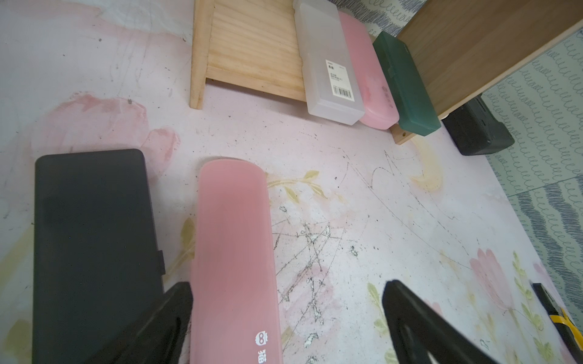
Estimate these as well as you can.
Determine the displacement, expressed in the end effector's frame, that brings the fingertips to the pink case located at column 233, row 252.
left 5.2 cm, down 5.9 cm and forward 8.0 cm
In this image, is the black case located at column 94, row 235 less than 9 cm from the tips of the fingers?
no
